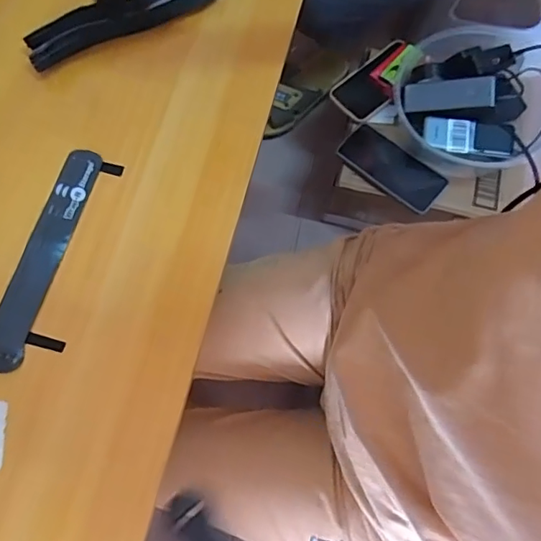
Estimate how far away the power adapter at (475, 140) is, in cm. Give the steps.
Edge pixels: (422, 134), (516, 144)
Physical size across the line of sight ≈ 14.1 cm
Size in the image = sqrt((516 - 422)^2 + (144 - 134)^2) = 95 px
Focal length ≈ 510 px
Depth = focal length * physical size / size in the image = 510 * 14.1 / 95 = 75.7 cm
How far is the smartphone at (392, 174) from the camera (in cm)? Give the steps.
Edge pixels: (345, 138), (434, 200)
Physical size across the line of sight ≈ 16.9 cm
Size in the image = sqrt((434 - 345)^2 + (200 - 138)^2) = 108 px
Depth = focal length * physical size / size in the image = 510 * 16.9 / 108 = 79.8 cm
